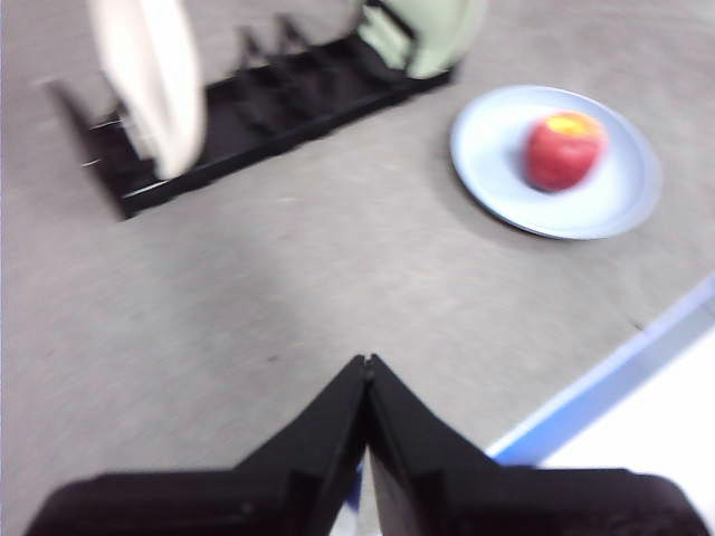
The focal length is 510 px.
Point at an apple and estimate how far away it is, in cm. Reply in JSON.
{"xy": [566, 142], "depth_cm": 46.9}
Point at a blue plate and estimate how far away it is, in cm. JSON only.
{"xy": [617, 195], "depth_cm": 51.3}
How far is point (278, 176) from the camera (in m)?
0.518
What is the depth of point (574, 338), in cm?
43.9
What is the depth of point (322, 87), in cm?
54.0
